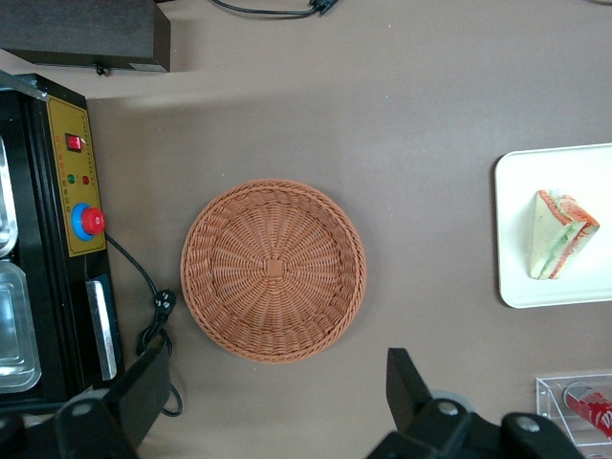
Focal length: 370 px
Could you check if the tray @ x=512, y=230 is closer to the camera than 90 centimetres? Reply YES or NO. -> YES.
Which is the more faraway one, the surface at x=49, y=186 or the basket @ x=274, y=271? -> basket @ x=274, y=271
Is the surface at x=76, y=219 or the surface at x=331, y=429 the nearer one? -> surface at x=76, y=219
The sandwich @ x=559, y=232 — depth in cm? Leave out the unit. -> 54.4
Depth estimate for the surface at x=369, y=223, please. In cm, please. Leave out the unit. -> 63.0
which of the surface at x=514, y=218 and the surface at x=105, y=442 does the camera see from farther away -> surface at x=514, y=218
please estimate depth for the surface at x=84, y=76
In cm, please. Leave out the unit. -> 61.2
